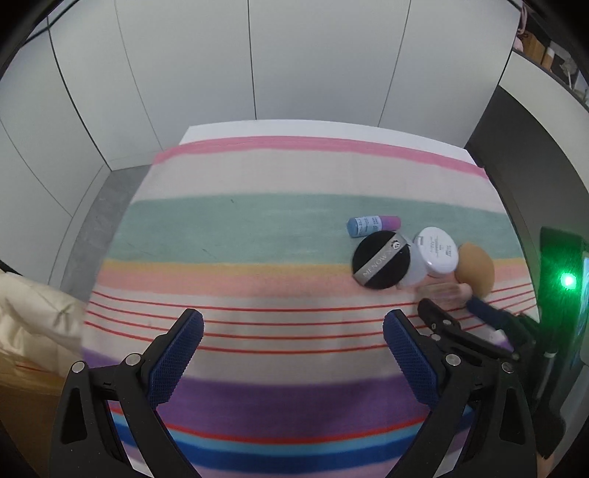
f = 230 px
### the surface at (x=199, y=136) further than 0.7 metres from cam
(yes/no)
no

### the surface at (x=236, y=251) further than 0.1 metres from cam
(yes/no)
yes

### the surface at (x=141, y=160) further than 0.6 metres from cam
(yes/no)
yes

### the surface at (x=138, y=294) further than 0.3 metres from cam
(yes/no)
no

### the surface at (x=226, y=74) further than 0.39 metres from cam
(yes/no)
yes

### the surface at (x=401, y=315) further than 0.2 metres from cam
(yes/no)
no

